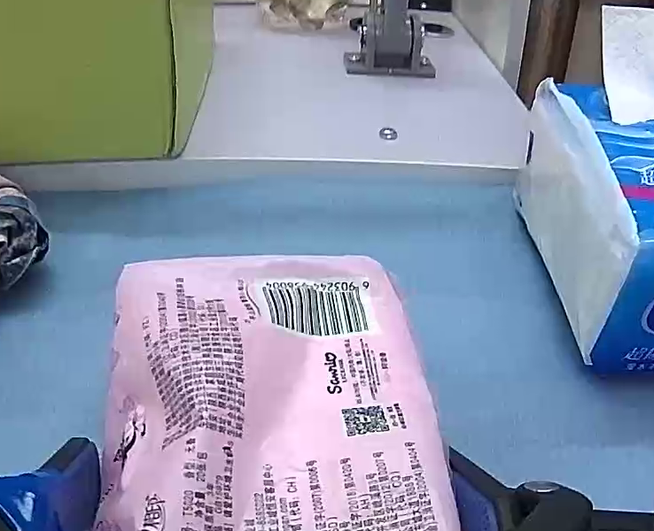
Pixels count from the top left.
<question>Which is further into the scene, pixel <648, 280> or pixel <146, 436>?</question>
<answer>pixel <648, 280></answer>
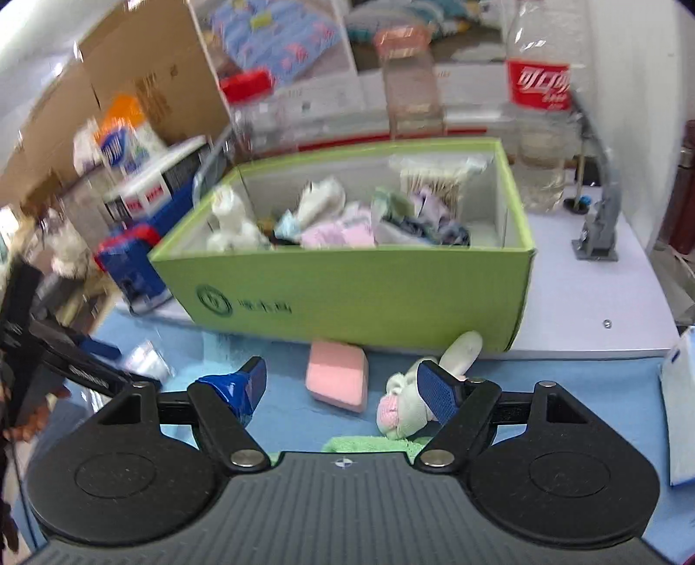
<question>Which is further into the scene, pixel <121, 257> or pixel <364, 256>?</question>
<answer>pixel <121, 257></answer>
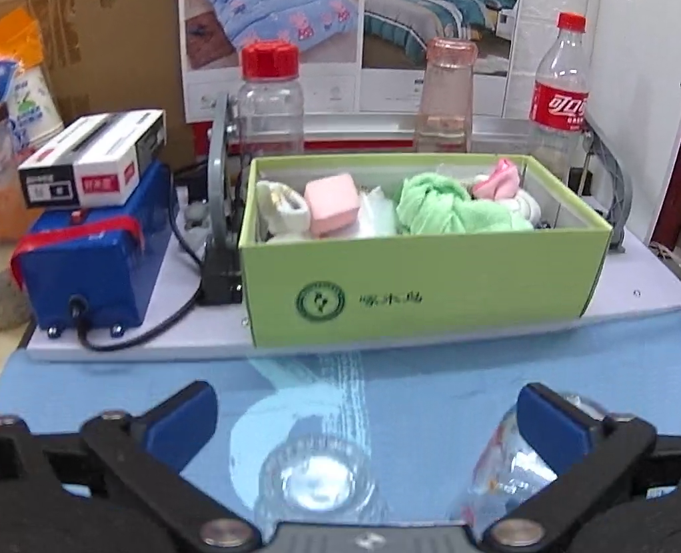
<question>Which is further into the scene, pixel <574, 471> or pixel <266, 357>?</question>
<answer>pixel <266, 357></answer>
